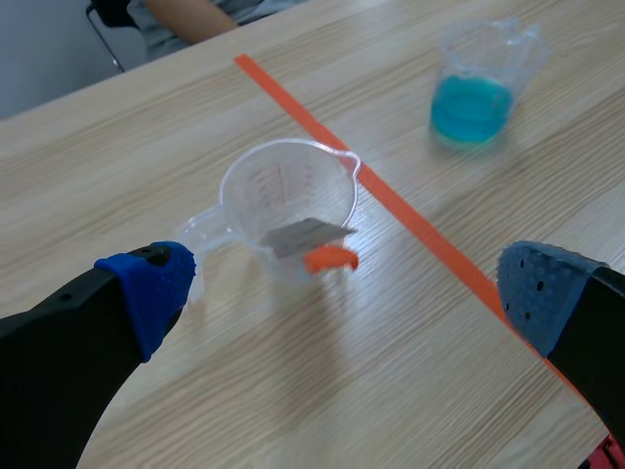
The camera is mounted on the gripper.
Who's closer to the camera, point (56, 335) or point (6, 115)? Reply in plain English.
Point (56, 335), it seems.
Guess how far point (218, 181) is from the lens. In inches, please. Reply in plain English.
I'd estimate 15.0 inches.
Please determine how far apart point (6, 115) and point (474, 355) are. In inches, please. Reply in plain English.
Roughly 34.5 inches.
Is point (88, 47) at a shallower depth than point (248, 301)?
No
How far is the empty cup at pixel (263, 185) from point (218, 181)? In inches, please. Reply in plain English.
3.8 inches or so.
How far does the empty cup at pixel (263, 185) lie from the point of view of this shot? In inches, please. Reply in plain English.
The empty cup at pixel (263, 185) sits about 11.9 inches away.
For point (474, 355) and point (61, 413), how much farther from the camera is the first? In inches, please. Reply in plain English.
My estimate is 8.3 inches.
